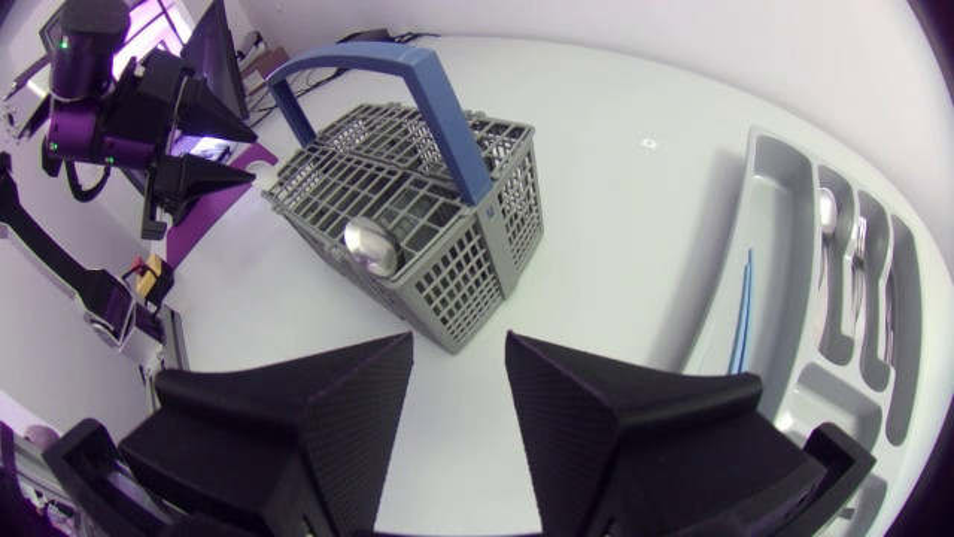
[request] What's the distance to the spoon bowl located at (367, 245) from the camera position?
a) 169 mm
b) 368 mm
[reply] a) 169 mm
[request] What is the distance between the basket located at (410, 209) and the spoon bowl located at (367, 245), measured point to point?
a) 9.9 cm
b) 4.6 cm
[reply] b) 4.6 cm
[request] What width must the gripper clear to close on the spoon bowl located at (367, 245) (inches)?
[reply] 0.8 in
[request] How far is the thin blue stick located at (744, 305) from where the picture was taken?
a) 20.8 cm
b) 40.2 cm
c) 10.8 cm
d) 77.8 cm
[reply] a) 20.8 cm
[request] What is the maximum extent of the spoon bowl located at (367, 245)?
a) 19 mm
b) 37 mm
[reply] b) 37 mm
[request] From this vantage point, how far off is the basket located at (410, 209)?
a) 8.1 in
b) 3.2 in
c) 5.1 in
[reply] a) 8.1 in
